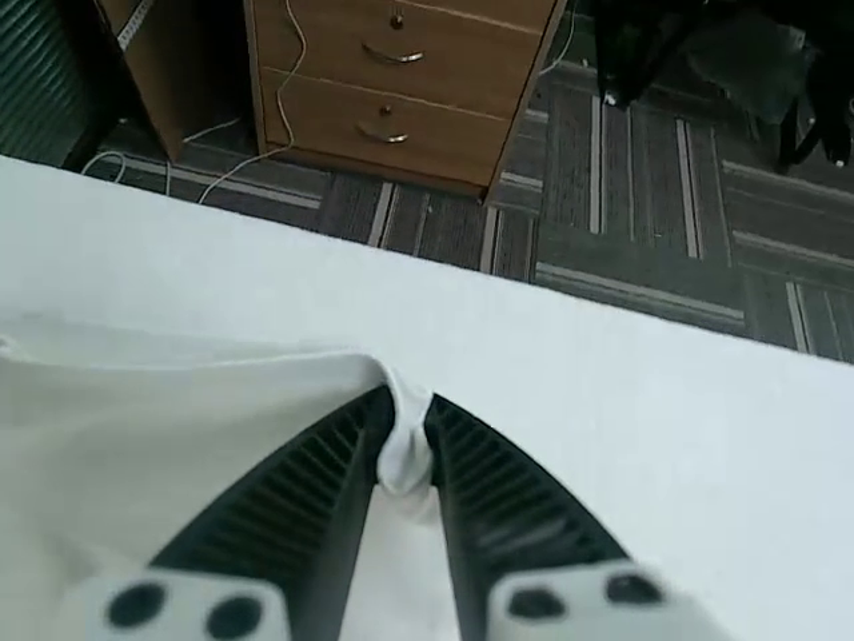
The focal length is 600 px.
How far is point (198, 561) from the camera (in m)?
0.083
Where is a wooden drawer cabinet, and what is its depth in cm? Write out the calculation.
Pixel: (387, 80)
Edges: (254, 100), (526, 100)
Size in pixels = 526 - 254 = 272 px
Real size ≈ 57.6 cm
Depth = focal length * real size / size in pixels = 600 * 57.6 / 272 = 127.1 cm
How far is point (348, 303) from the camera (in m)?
0.330
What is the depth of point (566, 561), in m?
0.086
